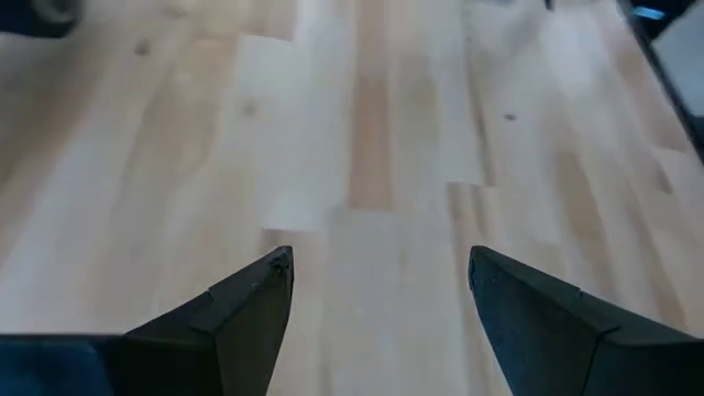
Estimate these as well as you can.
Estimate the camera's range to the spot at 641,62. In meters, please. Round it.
0.41m
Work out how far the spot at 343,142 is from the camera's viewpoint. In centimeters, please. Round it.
27cm
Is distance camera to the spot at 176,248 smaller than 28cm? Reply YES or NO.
YES
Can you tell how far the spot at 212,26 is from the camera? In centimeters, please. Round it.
30cm
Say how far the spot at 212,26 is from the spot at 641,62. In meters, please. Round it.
0.47m
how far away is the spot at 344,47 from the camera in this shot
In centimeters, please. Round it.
32cm
